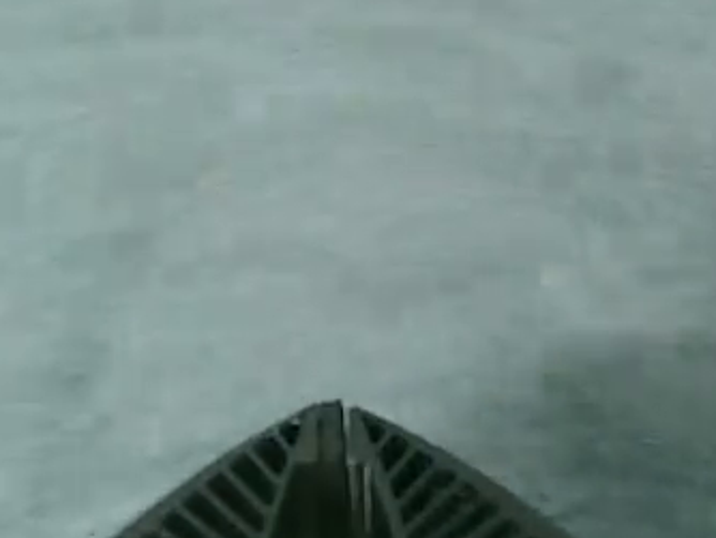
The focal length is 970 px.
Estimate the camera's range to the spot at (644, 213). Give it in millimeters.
Roughly 237 millimetres

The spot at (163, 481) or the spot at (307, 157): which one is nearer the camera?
The spot at (163, 481)

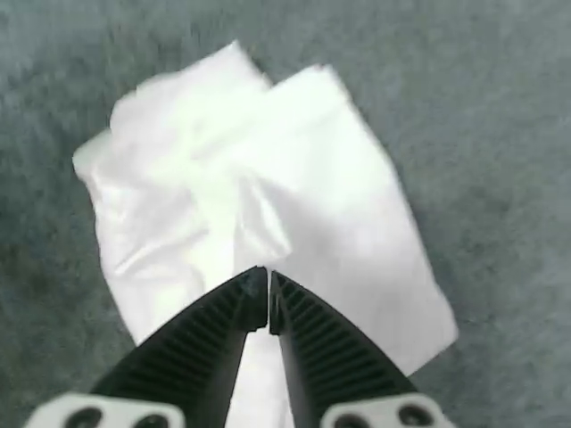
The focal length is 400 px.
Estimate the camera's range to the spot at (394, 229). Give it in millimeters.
Roughly 203 millimetres

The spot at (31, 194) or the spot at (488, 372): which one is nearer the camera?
The spot at (31, 194)

